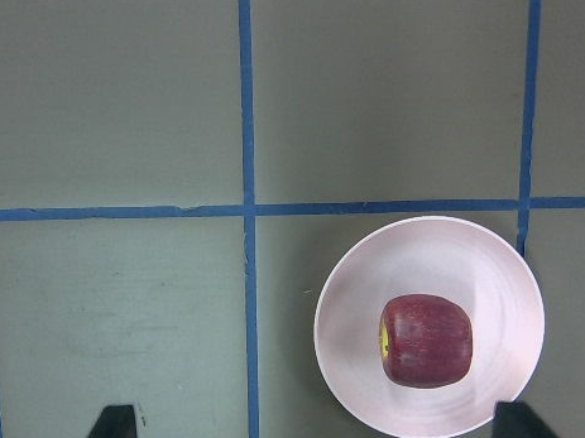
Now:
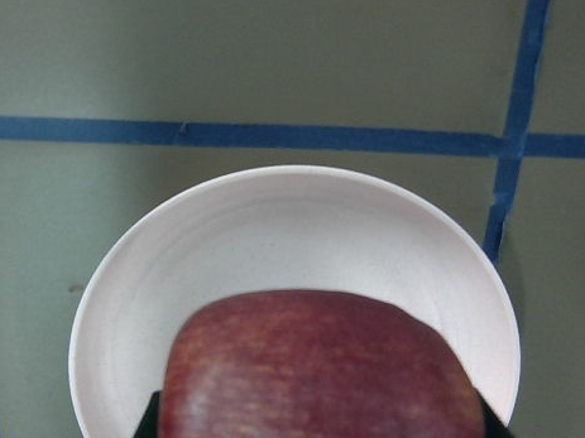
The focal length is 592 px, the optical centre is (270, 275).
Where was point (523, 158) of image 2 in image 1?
[530, 209]
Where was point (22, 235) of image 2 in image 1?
[282, 262]
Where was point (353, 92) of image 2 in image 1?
[445, 183]
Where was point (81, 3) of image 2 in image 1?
[319, 151]
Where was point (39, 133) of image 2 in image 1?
[295, 211]
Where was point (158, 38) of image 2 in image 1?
[354, 164]
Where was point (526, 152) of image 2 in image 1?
[530, 206]
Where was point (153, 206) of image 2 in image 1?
[349, 244]
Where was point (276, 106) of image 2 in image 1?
[409, 192]
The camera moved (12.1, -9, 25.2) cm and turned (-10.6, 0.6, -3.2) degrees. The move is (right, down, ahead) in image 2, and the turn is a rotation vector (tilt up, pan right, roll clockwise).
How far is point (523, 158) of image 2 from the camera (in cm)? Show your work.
Same point in image 1: (530, 209)
Lens distortion: small
Corrected for the turn = (530, 209) rotated by (10.6, -0.6, 3.2) degrees = (538, 110)
Parallax in y = 110 - 158 = -48 px
Pixels from centre = 110 - 275 = -165 px
Depth = (focal length * move down - pixels from centre * move ahead) / parallax = (592 * (-9) - (-165) * 25.2) / (-48) = (-5328 - (-4158)) / (-48) = -1170 / (-48) = 24.4 cm
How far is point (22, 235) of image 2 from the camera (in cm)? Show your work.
Same point in image 1: (282, 262)
Lens distortion: small
Corrected for the turn = (282, 262) rotated by (10.6, -0.6, 3.2) degrees = (280, 151)
Parallax in x = 280 - 22 = 258 px
Pixels from centre = 280 - 270 = 10 px
Depth = (focal length * move right - pixels from centre * move ahead) / parallax = (592 * 12.1 - 10 * 25.2) / 258 = (7163.2 - 252) / 258 = 6911.2 / 258 = 26.8 cm
